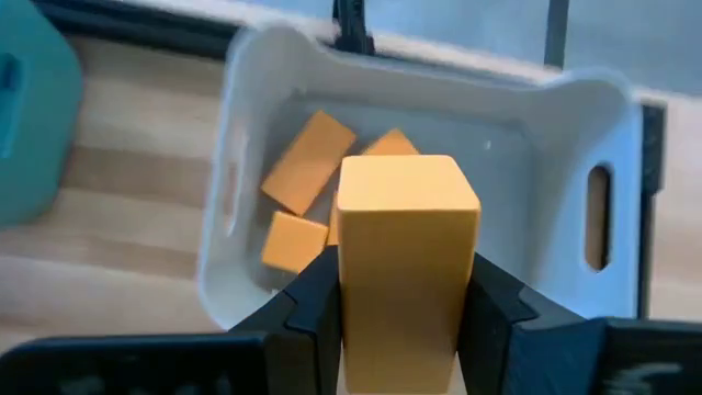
From this photo, how wide is the orange block seen at (310, 159)? In millimeters, please. Reply in plain English.
The real width of the orange block seen at (310, 159) is roughly 30 mm.

Next: overall length of the orange block seen at (310, 159). In millimeters, please. Reply in plain English.
The longest measurement of the orange block seen at (310, 159) is around 61 mm.

What distance separates the white bin seen at (528, 136) from the orange block seen at (310, 159)? In millimeters, please. Reply in plain English.
Straight-line distance, the white bin seen at (528, 136) to the orange block seen at (310, 159): 151 mm.

